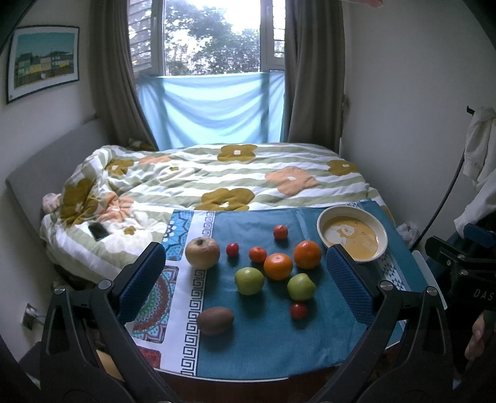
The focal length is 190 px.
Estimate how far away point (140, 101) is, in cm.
142.2
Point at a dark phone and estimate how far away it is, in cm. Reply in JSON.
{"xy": [97, 230], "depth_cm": 68.9}
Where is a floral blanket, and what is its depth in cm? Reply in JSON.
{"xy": [130, 191], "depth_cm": 97.0}
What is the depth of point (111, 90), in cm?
118.9
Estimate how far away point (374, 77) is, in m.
0.910
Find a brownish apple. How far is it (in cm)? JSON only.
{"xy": [202, 252], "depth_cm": 34.9}
